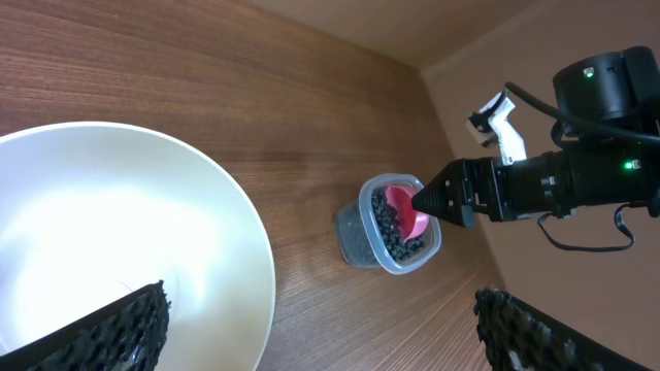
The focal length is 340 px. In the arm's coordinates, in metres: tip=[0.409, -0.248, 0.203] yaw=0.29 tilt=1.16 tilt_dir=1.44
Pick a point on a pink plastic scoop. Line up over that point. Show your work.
Pink plastic scoop: at (414, 220)
Going straight down, the gripper lands at: (118, 347)
Offset right in the image: about 0.274 m
Offset up in the image: about 0.163 m
Image right, in the arm's axes = (cos(yaw), sin(yaw)) = (cos(0.29), sin(0.29)) = (0.958, 0.286)
Image up, in the arm's axes = (-sin(yaw), cos(yaw)) = (-0.286, 0.958)
Move = offset right * image right + offset up * image up = 0.274 * (0.958, 0.286) + 0.163 * (-0.286, 0.958) = (0.216, 0.235) m
Target = tip + move = (0.409, -0.248) + (0.216, 0.235) = (0.625, -0.013) m
Distance to move = sqrt(0.216^2 + 0.235^2) = 0.319 m
Lined up before moving (within 0.02 m)? 0.319 >= 0.02, so no
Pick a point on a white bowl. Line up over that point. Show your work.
White bowl: at (127, 214)
Going straight down, the gripper lands at: (118, 347)
Offset right in the image: about -0.026 m, after correcting for the viewing angle (in raw pixels, the point is right of the landing spot)
Offset up in the image: about 0.083 m
Image right, in the arm's axes = (cos(yaw), sin(yaw)) = (cos(0.29), sin(0.29)) = (0.958, 0.286)
Image up, in the arm's axes = (-sin(yaw), cos(yaw)) = (-0.286, 0.958)
Move = offset right * image right + offset up * image up = -0.026 * (0.958, 0.286) + 0.083 * (-0.286, 0.958) = (-0.049, 0.072) m
Target = tip + move = (0.409, -0.248) + (-0.049, 0.072) = (0.360, -0.176) m
Distance to move = sqrt((-0.049)^2 + 0.072^2) = 0.087 m
Lined up before moving (within 0.02 m)? 0.087 >= 0.02, so no
